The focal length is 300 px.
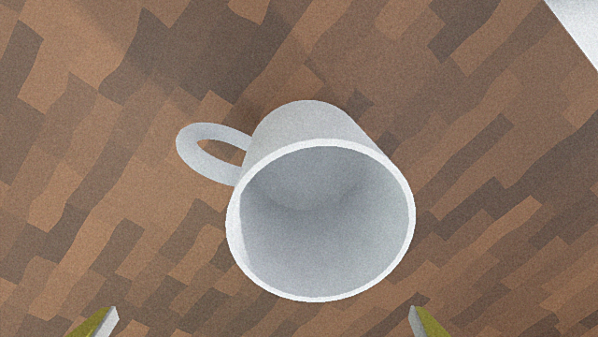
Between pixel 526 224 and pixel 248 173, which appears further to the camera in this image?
pixel 526 224

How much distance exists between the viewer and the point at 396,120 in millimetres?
218

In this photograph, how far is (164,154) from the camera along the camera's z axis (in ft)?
0.72

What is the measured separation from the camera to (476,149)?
0.23 meters

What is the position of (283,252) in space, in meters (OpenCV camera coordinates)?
(-0.009, 0.050, 0.183)

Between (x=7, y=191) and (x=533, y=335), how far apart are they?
0.49 m

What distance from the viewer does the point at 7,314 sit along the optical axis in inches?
10.50

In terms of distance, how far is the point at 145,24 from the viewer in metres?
0.19

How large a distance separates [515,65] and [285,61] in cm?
15.7

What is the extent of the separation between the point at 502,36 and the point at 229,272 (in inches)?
10.61

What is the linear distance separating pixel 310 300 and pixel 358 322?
166 mm

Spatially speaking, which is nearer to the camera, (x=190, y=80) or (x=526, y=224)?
(x=190, y=80)

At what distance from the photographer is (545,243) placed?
0.27 metres

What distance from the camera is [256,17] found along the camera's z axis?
188 millimetres

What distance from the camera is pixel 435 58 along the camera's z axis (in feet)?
0.67

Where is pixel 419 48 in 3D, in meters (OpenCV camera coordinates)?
(0.079, -0.079, 0.200)

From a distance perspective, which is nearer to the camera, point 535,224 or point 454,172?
point 454,172

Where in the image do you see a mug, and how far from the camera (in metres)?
[308, 201], 0.235 metres
